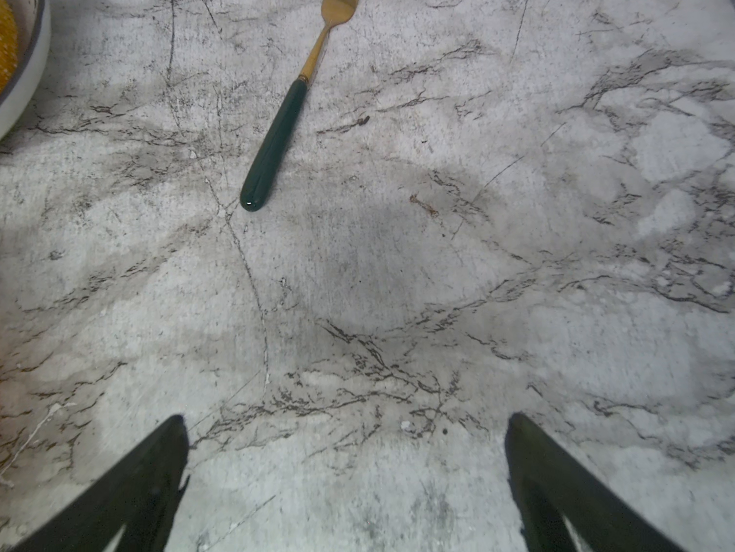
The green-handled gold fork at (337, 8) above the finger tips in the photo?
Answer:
Yes.
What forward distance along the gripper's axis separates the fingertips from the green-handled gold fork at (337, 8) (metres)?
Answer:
About 0.22 metres.
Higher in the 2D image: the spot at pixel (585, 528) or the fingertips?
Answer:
The fingertips.
